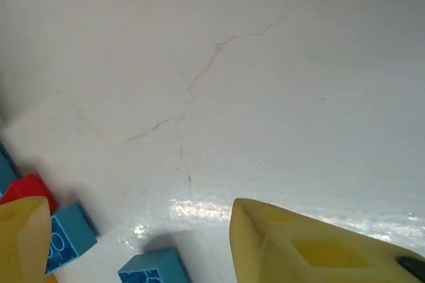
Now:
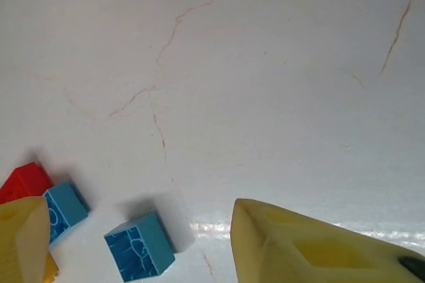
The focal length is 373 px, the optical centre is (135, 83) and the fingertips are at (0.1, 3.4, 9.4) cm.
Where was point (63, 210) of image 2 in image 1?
[70, 235]
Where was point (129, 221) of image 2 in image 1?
[144, 254]
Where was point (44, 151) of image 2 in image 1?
[47, 167]
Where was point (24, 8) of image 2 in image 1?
[29, 9]
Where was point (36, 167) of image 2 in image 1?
[35, 179]
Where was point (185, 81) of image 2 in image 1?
[221, 116]
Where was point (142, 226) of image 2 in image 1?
[159, 262]
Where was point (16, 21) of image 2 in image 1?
[20, 23]
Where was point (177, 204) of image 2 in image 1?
[200, 243]
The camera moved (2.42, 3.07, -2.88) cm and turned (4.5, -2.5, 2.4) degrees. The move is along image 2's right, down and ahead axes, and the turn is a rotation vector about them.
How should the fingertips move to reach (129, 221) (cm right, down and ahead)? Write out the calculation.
Match in image 1: (144, 254)
Lens distortion: small
Corrected for the turn = (144, 254) rotated by (-4.5, 2.5, -2.4) degrees = (169, 290)
Parallax in y = 290 - 221 = 69 px
Pixels from centre = 290 - 83 = 207 px
Depth = (focal length * move down - pixels from centre * move ahead) / parallax = (373 * 3.07 - 207 * (-2.88)) / 69 = (1145.11 - (-596.16)) / 69 = 1741.27 / 69 = 25.2 cm
Right of the camera = (x - centre x) * depth / focal length = (129 - 135) * 25.2 / 373 = -0.4 cm
Down from the camera = (y - centre y) * depth / focal length = (221 - 83) * 25.2 / 373 = 9.3 cm
From the fingertips = (right, down, depth) - fingertips = (-0.4, 9.3, 25.2) - (0.1, 3.4, 9.4) = (-0.5, 5.9, 15.8) cm
Between the fingers? no
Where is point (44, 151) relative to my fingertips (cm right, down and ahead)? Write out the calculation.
Match in image 1: (47, 167)
Lens distortion: small
Corrected for the turn = (47, 167) rotated by (-4.5, 2.5, -2.4) degrees = (67, 201)
Parallax in y = 201 - 151 = 50 px
Pixels from centre = 201 - 83 = 118 px
Depth = (focal length * move down - pixels from centre * move ahead) / parallax = (373 * 3.07 - 118 * (-2.88)) / 50 = (1145.11 - (-339.84)) / 50 = 1484.95 / 50 = 29.7 cm
Right of the camera = (x - centre x) * depth / focal length = (44 - 135) * 29.7 / 373 = -7.2 cm
Down from the camera = (y - centre y) * depth / focal length = (151 - 83) * 29.7 / 373 = 5.4 cm
From the fingertips = (right, down, depth) - fingertips = (-7.2, 5.4, 29.7) - (0.1, 3.4, 9.4) = (-7.3, 2.0, 20.3) cm
Between the fingers? no
